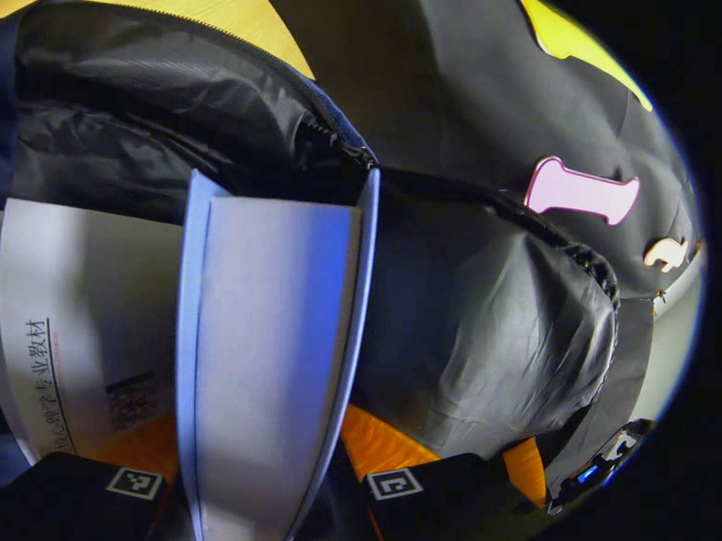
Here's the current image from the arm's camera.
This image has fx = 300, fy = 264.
(1) Which is nearer in depth, point (279, 411) or point (368, 64)?
Solution: Point (279, 411)
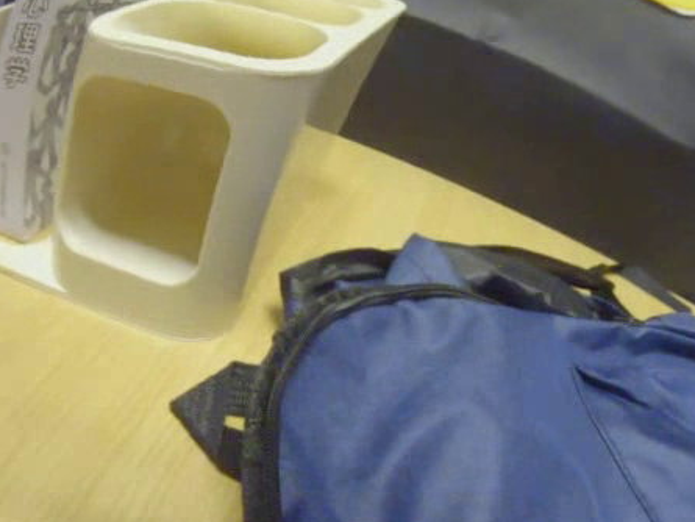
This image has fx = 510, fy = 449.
(2) Which is nearer in depth, point (397, 246) or point (391, 264)?
Solution: Point (391, 264)
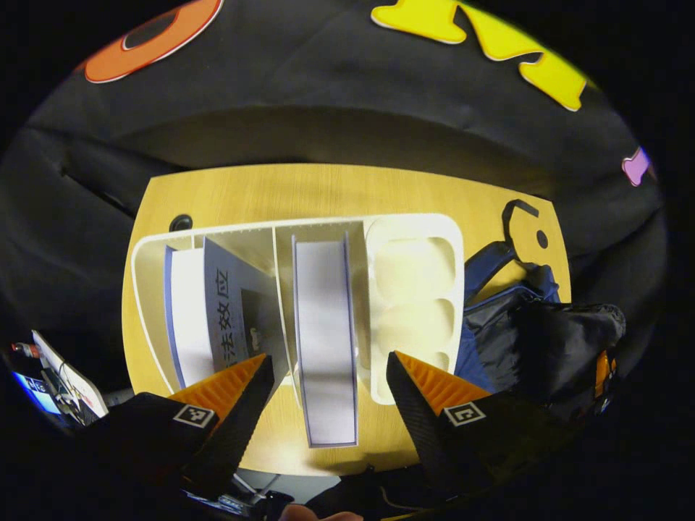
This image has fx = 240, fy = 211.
(3) Which is nearer in depth, the white bookshelf seen at (301, 231) or the schoolbag seen at (518, 325)?
Solution: The white bookshelf
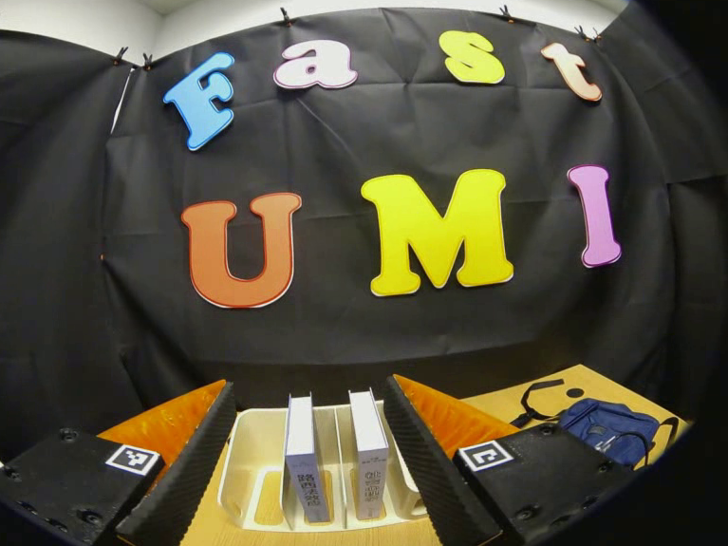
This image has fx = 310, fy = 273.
(4) Which is nearer in depth, point (271, 160) or the white bookshelf seen at (253, 465)?
Solution: The white bookshelf seen at (253, 465)
